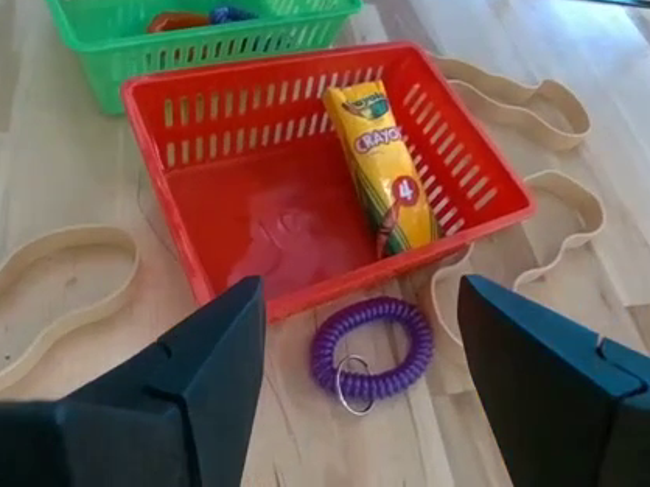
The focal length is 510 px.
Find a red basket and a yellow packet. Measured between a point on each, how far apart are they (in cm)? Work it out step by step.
Red basket: at (237, 136), depth ≈ 25.2 cm
Yellow packet: at (381, 165), depth ≈ 24.2 cm
Offset across the image ≈ 7.3 cm
Depth offset = 25.2 - 24.2 = 1.0 cm
Straight-line distance = sqrt(offset across the image^2 + depth offset^2) = sqrt(7.3^2 + 1.0^2) = 7.4 cm
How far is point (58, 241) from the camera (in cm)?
21.4
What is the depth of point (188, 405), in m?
0.06
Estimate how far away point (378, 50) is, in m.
0.26
